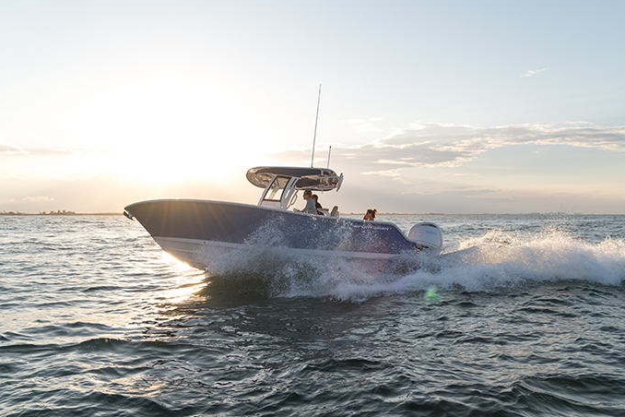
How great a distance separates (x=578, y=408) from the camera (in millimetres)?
3659

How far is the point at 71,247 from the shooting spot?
2176 cm

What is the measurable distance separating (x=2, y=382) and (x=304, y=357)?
3.38 metres

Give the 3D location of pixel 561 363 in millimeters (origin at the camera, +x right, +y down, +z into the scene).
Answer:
(2974, 1856, 4698)

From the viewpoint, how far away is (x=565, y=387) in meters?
4.08

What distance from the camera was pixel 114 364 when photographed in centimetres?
471

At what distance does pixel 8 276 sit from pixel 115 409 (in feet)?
34.5

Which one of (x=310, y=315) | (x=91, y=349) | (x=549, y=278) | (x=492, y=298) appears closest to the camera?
(x=91, y=349)

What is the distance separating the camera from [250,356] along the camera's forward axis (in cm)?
504

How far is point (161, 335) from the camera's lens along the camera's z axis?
5930 mm

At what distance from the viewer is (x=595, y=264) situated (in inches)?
424

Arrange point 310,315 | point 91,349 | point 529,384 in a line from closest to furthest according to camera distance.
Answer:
point 529,384, point 91,349, point 310,315

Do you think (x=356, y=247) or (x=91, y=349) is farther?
(x=356, y=247)

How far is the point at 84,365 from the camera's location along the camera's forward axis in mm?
4642

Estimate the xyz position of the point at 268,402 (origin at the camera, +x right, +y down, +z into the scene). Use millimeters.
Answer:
(-423, 1869, 3749)

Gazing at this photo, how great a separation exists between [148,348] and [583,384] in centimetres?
526

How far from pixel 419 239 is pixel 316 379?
7407 millimetres

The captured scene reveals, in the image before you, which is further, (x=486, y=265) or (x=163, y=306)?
(x=486, y=265)

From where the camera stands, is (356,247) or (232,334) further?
(356,247)

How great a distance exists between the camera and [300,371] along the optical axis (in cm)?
455

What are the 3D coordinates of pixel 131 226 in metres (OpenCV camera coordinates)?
(-28.85, 2.89, 61.42)

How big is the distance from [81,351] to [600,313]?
861 cm

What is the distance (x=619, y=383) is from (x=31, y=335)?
767cm
